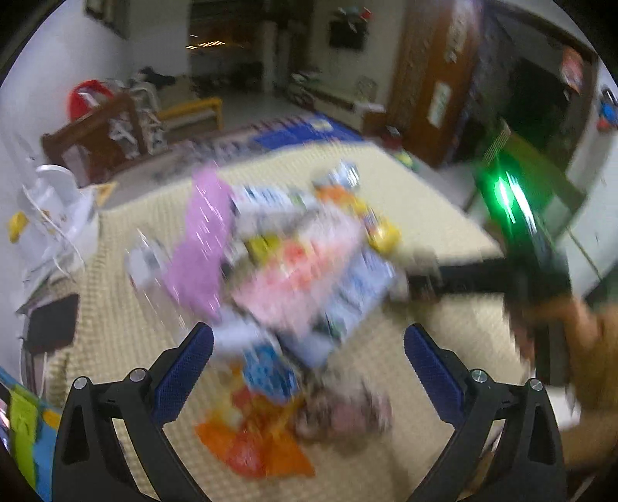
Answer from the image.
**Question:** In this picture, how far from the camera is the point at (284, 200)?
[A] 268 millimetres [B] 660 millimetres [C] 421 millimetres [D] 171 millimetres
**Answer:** A

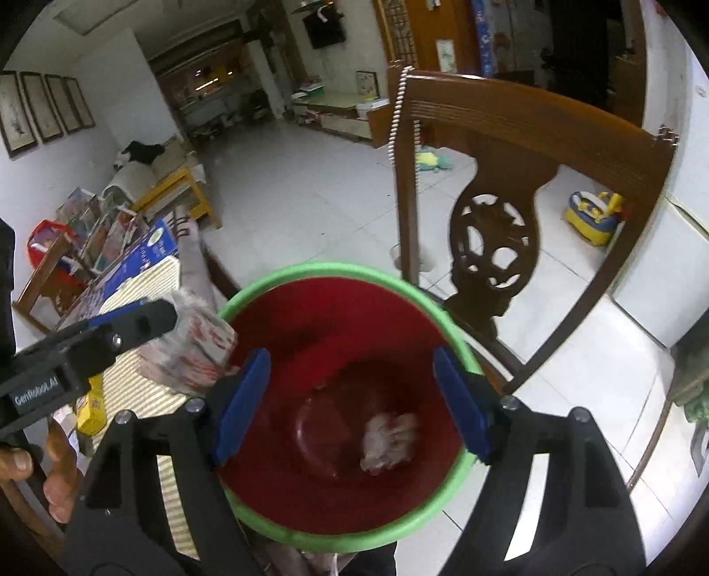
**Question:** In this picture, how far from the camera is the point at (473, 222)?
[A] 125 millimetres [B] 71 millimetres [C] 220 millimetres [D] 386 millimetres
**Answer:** D

